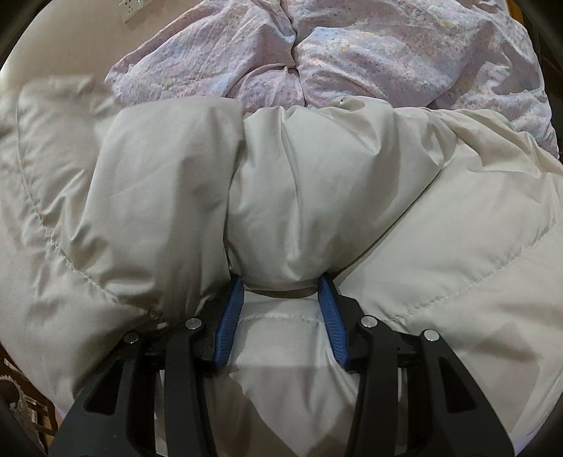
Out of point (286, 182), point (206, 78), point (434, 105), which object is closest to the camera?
point (286, 182)

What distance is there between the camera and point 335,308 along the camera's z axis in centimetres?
8.7

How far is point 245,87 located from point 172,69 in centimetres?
16.6

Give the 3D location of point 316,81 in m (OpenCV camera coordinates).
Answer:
(0.055, -0.226, 0.273)

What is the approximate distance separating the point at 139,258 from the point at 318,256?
0.265ft

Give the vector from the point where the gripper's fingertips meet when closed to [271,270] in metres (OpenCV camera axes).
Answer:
(-0.006, -0.015, -0.022)

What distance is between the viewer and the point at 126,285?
0.214 feet

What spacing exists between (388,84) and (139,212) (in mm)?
345

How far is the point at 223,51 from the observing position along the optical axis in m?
0.279

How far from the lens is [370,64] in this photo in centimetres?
23.0

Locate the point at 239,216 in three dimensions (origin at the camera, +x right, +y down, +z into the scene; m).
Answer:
(-0.019, -0.006, 0.099)

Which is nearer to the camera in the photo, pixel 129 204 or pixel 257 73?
pixel 129 204

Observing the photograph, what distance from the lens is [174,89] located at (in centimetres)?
31.2

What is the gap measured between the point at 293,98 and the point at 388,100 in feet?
0.498

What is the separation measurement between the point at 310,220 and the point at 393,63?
31.1 centimetres

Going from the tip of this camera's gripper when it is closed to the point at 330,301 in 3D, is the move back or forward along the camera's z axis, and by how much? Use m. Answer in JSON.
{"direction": "back", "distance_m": 0.036}

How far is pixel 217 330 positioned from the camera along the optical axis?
73 millimetres

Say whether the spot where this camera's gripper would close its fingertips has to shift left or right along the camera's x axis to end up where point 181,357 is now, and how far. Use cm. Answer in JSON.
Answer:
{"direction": "left", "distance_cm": 3.3}

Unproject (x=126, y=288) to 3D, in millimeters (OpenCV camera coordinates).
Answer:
(-58, 23, 65)

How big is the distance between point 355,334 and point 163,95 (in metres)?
0.464

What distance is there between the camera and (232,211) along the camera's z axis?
0.099m

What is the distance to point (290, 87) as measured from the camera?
30.1 centimetres

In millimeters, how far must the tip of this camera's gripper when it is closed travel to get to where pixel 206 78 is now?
373

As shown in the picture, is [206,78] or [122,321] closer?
[122,321]

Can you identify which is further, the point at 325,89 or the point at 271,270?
the point at 325,89

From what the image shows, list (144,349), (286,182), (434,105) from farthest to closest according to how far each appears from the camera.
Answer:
1. (434,105)
2. (286,182)
3. (144,349)

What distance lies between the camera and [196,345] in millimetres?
65
